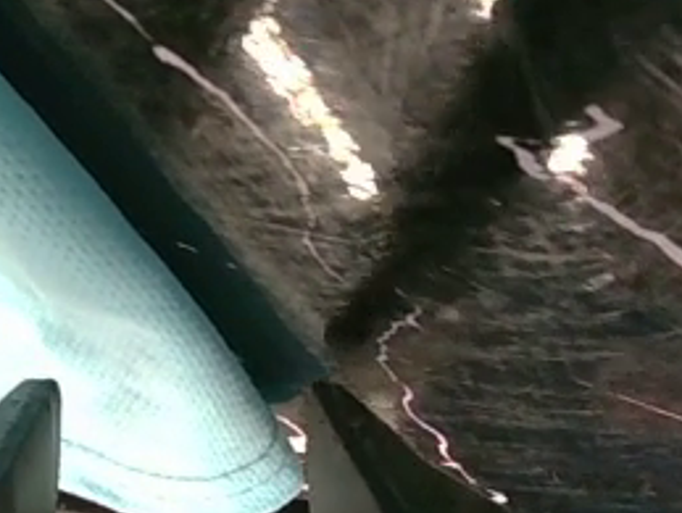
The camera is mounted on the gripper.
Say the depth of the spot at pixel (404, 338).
The spot at pixel (404, 338) has a depth from the camera of 13.6 centimetres.
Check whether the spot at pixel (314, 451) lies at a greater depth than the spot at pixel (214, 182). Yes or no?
yes
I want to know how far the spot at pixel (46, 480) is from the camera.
The spot at pixel (46, 480) sits 12.5 centimetres from the camera.
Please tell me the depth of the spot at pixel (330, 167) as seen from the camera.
The spot at pixel (330, 167) sits 10.3 centimetres from the camera.
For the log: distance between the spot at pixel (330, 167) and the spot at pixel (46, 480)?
The spot at pixel (46, 480) lies at a distance from the spot at pixel (330, 167) of about 5.5 centimetres.
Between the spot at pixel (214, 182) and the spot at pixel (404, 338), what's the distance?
The distance separating the spot at pixel (214, 182) and the spot at pixel (404, 338) is roughly 3.8 centimetres.
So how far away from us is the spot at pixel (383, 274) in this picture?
The estimated depth of the spot at pixel (383, 274) from the camera is 12.1 centimetres.
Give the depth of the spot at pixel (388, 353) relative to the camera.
In camera coordinates, the spot at pixel (388, 353) has a depth of 14.2 centimetres.
